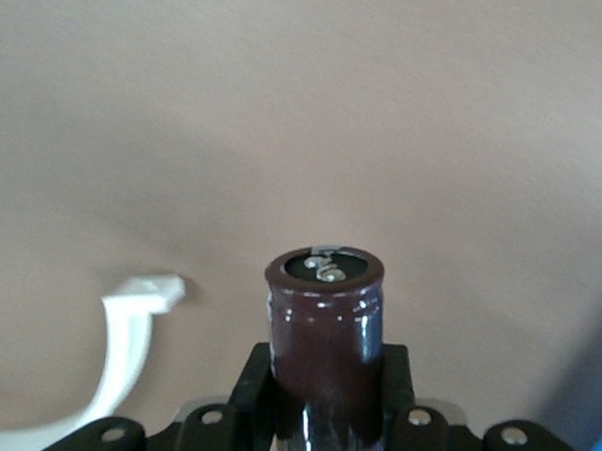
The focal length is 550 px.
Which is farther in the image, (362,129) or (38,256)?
(38,256)

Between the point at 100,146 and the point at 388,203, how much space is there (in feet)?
0.441

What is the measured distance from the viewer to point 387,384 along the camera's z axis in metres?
0.138

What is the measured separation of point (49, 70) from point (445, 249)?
197 mm

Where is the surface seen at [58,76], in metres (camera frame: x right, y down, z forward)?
(-0.107, -0.067, 0.251)

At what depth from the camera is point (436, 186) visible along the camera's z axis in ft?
0.804

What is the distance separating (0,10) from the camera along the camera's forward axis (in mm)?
246

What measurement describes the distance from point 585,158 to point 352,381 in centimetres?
16.7

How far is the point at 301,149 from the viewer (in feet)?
0.813

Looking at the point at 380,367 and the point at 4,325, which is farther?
the point at 4,325

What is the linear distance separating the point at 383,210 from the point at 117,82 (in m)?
0.133

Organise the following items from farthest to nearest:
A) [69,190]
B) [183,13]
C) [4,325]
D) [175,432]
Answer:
[4,325] → [69,190] → [183,13] → [175,432]

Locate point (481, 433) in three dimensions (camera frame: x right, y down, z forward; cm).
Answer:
(9.3, 10.7, 27.8)

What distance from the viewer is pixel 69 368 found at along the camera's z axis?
0.961 feet

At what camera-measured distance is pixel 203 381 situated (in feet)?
0.940

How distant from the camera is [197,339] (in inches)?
11.03

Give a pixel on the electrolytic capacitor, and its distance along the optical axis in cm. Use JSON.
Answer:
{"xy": [324, 325], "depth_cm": 12.9}

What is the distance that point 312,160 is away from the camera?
249 mm
